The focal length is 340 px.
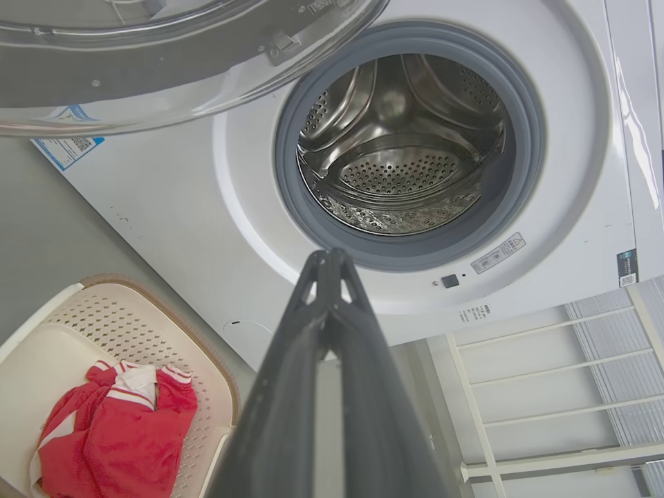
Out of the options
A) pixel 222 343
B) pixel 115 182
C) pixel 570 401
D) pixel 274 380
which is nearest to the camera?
pixel 274 380

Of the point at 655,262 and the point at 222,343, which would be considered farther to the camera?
the point at 222,343

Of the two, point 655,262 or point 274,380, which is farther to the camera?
point 655,262

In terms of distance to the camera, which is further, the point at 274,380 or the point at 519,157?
the point at 519,157

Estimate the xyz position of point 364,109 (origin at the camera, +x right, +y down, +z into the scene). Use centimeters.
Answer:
(7.2, -32.0, 77.1)

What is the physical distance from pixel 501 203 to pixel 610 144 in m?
0.137

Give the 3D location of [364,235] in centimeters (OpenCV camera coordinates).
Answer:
(5.3, -2.3, 57.4)

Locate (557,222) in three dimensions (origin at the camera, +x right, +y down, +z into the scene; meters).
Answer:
(0.309, -0.037, 0.459)

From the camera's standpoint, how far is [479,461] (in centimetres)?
180.0

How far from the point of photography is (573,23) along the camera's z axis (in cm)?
32.7

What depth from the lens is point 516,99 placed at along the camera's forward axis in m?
0.384

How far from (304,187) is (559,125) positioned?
336 millimetres

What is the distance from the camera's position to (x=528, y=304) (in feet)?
1.741

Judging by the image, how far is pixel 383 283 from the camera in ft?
1.871

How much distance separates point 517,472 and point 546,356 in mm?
595

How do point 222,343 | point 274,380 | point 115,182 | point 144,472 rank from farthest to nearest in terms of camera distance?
point 222,343 → point 115,182 → point 144,472 → point 274,380

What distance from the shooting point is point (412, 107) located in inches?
30.04

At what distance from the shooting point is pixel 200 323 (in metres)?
0.688

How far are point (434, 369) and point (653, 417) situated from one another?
3.292ft

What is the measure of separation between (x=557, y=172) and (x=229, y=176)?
1.434ft

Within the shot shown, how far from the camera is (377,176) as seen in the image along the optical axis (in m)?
0.865

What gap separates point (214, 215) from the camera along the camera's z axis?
51.2 centimetres

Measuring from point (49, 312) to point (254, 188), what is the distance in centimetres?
27.9
